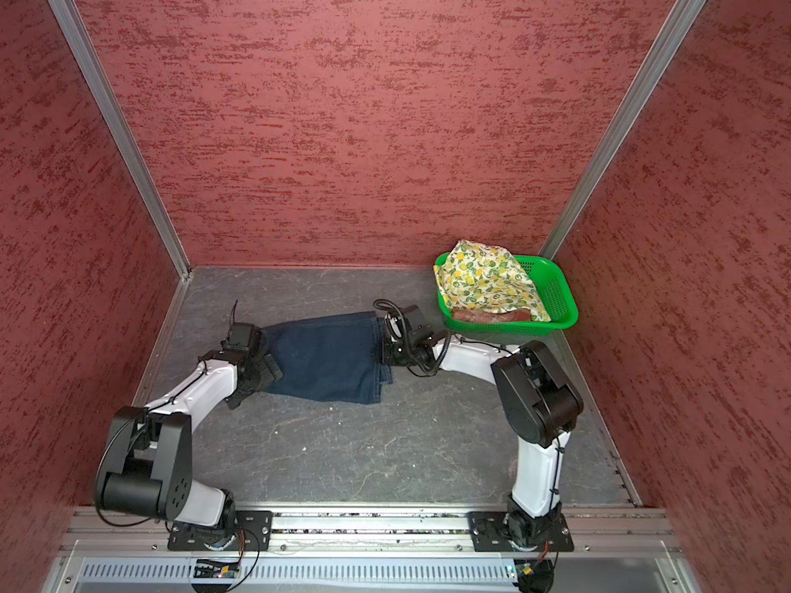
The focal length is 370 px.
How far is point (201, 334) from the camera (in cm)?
106.8
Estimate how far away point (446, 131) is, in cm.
91.0
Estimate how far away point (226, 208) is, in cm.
109.3
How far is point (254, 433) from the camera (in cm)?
88.5
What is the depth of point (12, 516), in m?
0.63
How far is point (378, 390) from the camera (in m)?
0.94
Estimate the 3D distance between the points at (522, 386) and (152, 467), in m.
0.50
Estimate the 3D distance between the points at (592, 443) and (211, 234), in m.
1.19
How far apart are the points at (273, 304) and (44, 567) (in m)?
0.75
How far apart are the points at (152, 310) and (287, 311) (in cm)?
39.1
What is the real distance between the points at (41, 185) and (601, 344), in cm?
131.0
